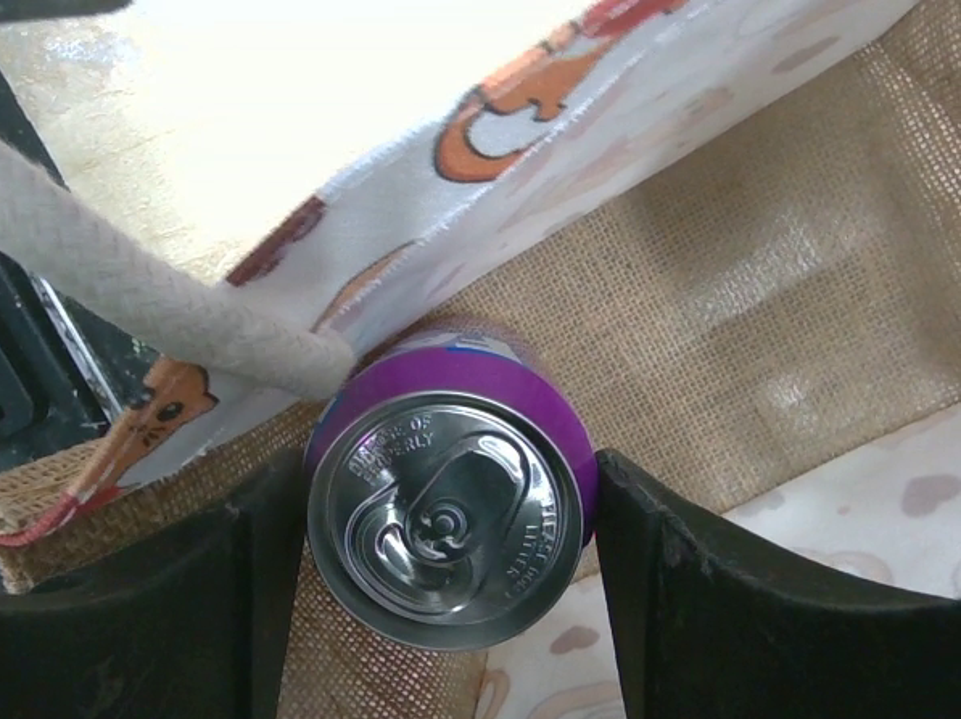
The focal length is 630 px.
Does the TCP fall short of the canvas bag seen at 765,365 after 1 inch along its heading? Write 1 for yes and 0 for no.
1
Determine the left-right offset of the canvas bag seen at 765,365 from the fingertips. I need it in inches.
right 4.3 inches
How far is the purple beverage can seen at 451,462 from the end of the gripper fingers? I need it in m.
0.033 metres
